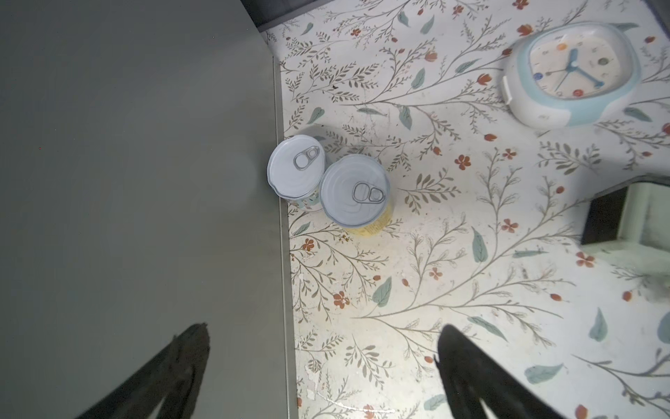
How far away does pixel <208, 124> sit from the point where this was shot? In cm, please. about 21.5 cm
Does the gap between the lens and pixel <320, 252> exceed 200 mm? yes
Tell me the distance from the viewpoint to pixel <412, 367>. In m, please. about 0.240 m
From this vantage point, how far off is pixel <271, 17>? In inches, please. about 18.7 in
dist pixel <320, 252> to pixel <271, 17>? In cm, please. about 45.7 cm
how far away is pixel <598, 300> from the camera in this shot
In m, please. about 0.209 m
